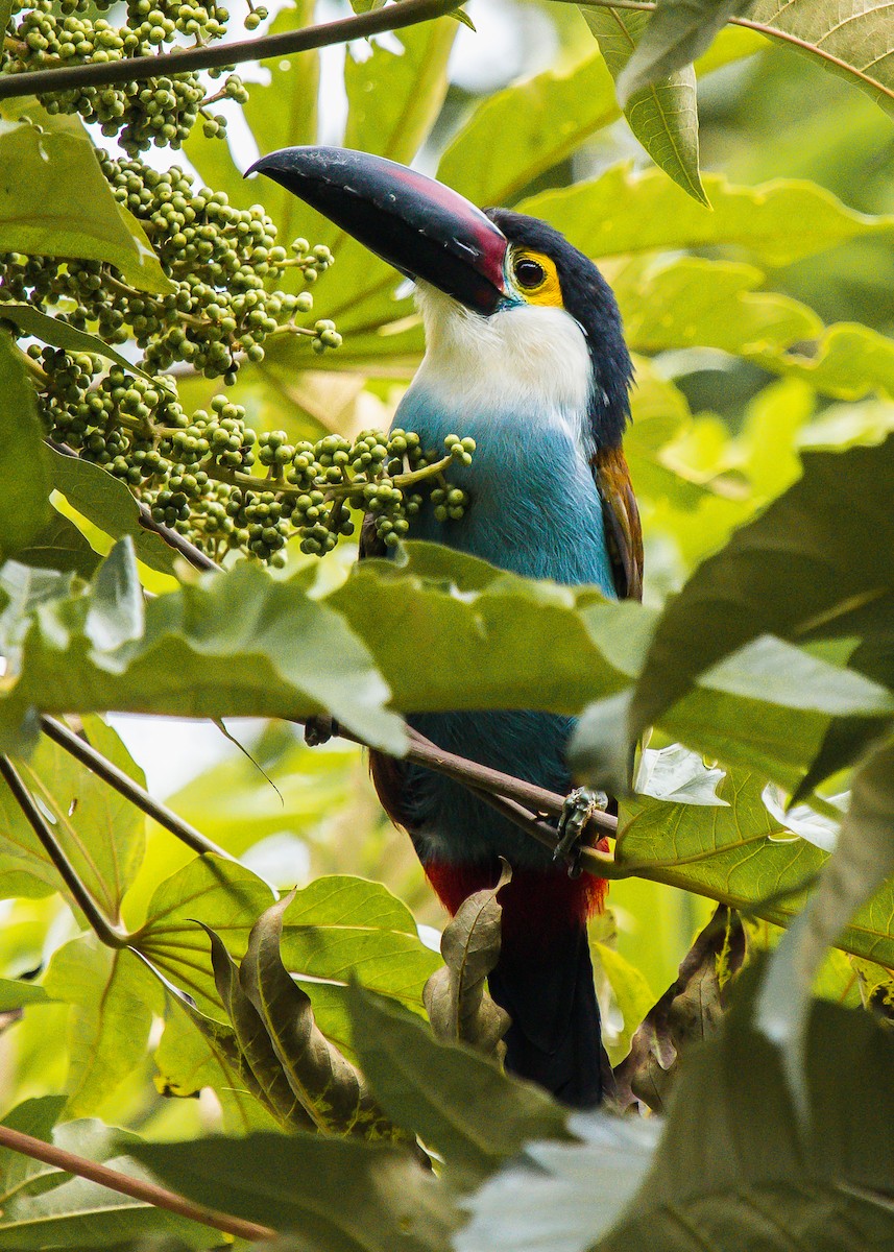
foreground pick, the surface at (823, 225) vs the green berry cluster located at (226, 461) = the green berry cluster located at (226, 461)
camera range to the surface at (169, 20) = 634 mm
the surface at (522, 615) observed depth = 479 mm
camera depth of the surface at (501, 609) = 480 mm
